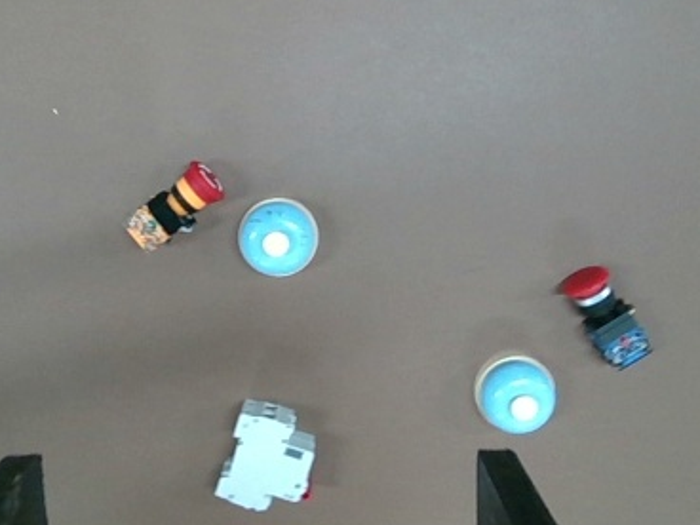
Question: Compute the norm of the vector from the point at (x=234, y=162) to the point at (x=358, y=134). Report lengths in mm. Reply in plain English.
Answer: approx 103 millimetres

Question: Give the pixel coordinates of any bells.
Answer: (x=278, y=240)

